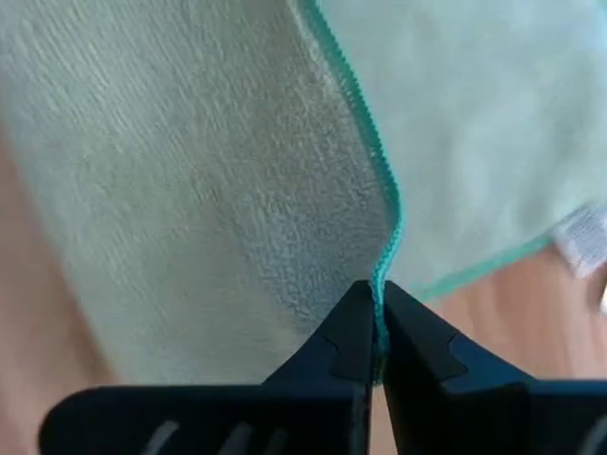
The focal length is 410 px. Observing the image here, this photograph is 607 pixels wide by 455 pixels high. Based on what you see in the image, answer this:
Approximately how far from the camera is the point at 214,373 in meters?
0.180

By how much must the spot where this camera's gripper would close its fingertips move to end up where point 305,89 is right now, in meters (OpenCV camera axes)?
(-0.019, -0.073, 0.053)

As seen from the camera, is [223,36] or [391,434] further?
[391,434]

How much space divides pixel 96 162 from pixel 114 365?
0.286 ft

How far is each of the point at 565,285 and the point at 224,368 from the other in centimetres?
16.4

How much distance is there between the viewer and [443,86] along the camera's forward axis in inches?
7.03

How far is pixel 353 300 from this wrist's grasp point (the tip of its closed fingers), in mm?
18

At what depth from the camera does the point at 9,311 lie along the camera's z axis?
18.2cm

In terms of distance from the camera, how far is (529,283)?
7.35 inches

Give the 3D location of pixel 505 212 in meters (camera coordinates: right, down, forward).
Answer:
(0.094, -0.007, 0.184)

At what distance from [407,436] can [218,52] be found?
152mm

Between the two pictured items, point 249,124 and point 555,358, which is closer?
point 249,124

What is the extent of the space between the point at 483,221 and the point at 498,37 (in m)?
0.084

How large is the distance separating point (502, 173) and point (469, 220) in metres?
0.027

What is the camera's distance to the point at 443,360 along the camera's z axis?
63 millimetres

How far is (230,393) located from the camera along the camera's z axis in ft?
0.118

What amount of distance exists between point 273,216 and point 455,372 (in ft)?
0.384

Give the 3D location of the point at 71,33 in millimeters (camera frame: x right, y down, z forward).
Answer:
(-91, -77, 170)

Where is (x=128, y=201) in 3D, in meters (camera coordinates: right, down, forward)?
(-0.072, -0.011, 0.177)

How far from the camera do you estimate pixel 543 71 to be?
0.587 feet

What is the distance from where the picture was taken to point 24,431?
186mm

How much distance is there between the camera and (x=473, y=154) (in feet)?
0.595

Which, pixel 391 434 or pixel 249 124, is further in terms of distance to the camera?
pixel 391 434

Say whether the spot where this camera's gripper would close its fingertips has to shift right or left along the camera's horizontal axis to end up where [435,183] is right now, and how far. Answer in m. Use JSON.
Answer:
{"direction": "right", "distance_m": 0.040}

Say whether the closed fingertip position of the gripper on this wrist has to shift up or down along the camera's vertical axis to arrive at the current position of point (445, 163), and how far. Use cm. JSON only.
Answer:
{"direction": "up", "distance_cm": 4.8}
